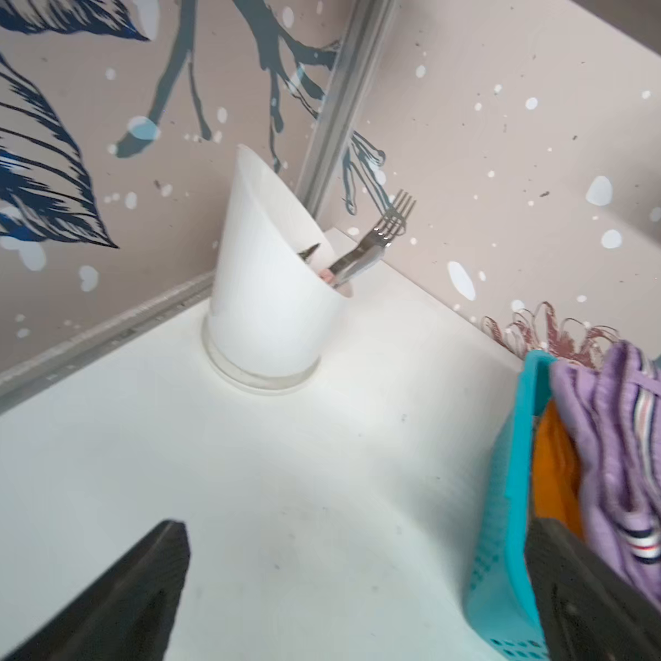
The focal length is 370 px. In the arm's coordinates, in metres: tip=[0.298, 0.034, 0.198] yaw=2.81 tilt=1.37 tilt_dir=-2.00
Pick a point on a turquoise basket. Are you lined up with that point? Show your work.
Turquoise basket: pixel (500, 597)
Going straight down, the gripper lands: below the image
Gap right in the image ≈ 0.149 m
Gap up in the image ≈ 0.034 m
Image right, in the arm's axes = (cos(yaw), sin(yaw)) = (cos(2.81), sin(2.81)) = (-0.946, 0.326)
Image up, in the arm's axes = (-sin(yaw), cos(yaw)) = (-0.326, -0.946)
Move = gap right * image right + gap up * image up = 0.149 * (-0.946, 0.326) + 0.034 * (-0.326, -0.946) = (-0.152, 0.016) m
Target = tip + move = (0.298, 0.034) + (-0.152, 0.016) = (0.146, 0.050) m
Length of the move = sqrt((-0.152)^2 + 0.016^2) = 0.153 m
Lined up (within 0.02 m)? 0.153 >= 0.02, so no
